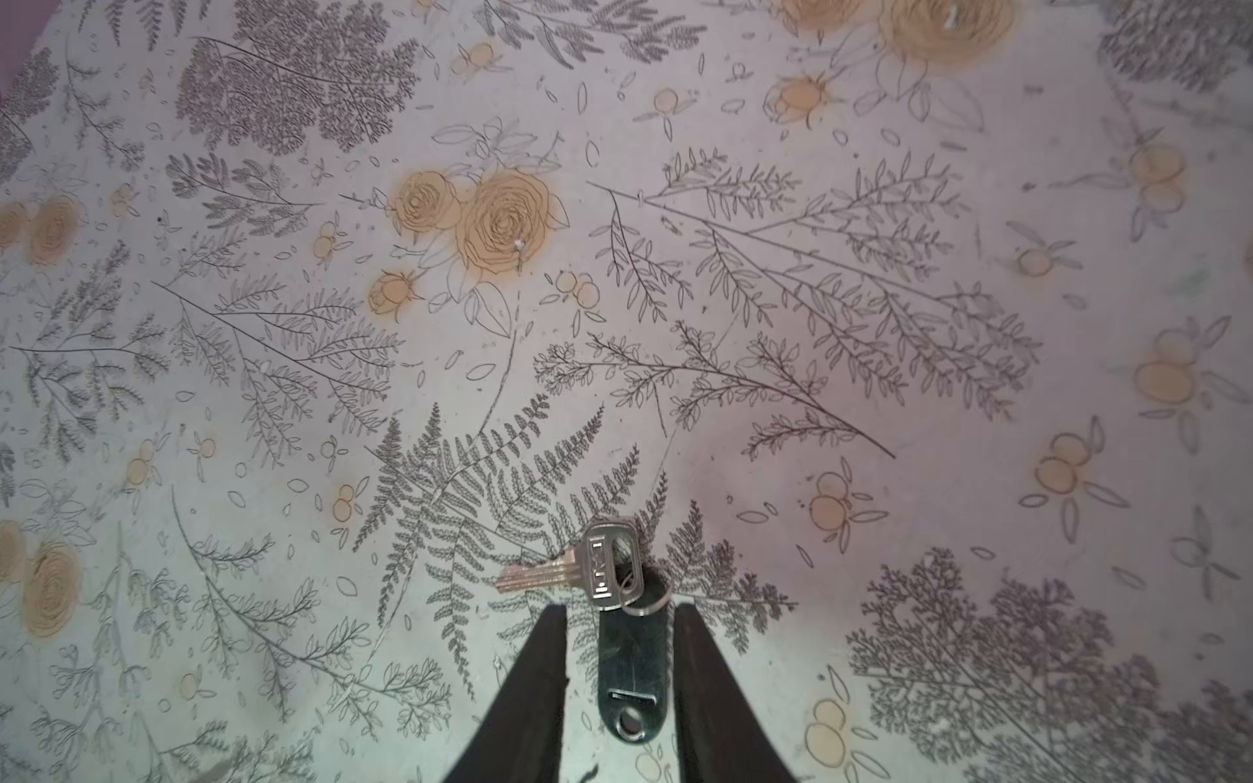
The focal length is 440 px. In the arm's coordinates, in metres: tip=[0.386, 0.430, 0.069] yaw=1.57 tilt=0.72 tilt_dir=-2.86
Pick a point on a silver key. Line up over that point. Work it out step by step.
Silver key: pixel (589, 569)
Where the gripper would land: (652, 583)
Gap right in the image ≈ -0.021 m
Gap up in the image ≈ 0.003 m
Image right, in the arm's axes = (cos(yaw), sin(yaw)) = (cos(1.57), sin(1.57)) = (0.001, 1.000)
Image up, in the arm's axes = (-sin(yaw), cos(yaw)) = (-1.000, 0.001)
Move = gap right × image right + gap up × image up = -0.021 × (0.001, 1.000) + 0.003 × (-1.000, 0.001) = (-0.003, -0.021) m
Goal = tip + move = (0.386, 0.430) + (-0.003, -0.021) = (0.383, 0.409) m
Length of the move = √((-0.003)² + (-0.021)²) = 0.021 m
Lined up already (within 0.02 m)? 0.021 ≥ 0.02, so no
